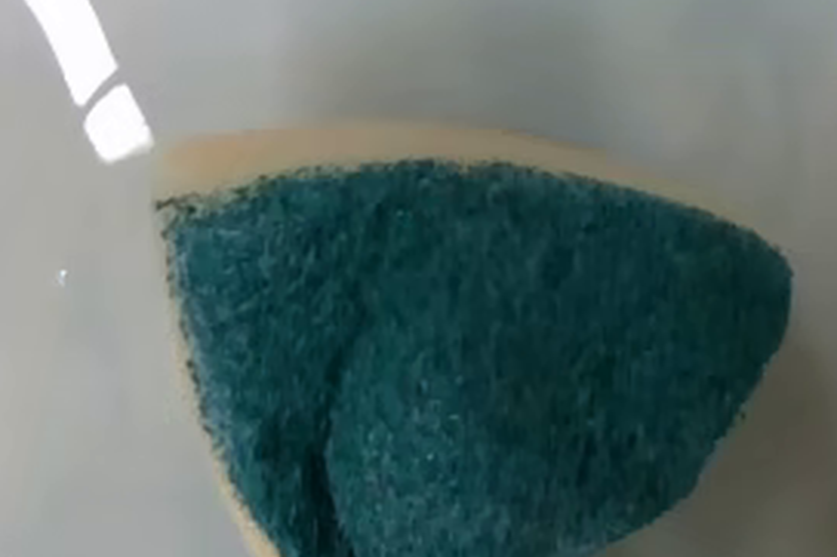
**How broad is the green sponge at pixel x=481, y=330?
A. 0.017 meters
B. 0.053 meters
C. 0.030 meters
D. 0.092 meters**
B. 0.053 meters

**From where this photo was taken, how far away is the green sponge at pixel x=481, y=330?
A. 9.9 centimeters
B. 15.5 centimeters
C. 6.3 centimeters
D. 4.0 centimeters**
A. 9.9 centimeters

